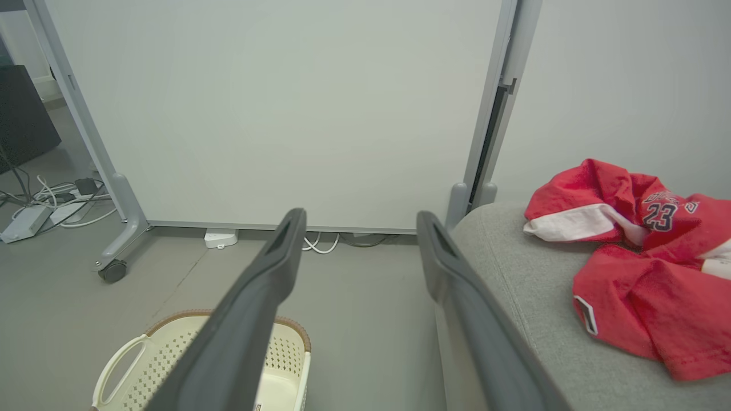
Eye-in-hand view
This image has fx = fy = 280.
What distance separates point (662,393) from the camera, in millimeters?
198
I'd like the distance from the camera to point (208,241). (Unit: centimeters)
85.1
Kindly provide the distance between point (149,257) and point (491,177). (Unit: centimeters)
100.5
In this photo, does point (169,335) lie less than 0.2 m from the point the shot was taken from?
no
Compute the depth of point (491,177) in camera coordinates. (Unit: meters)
0.724
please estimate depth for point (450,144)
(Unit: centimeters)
67.7
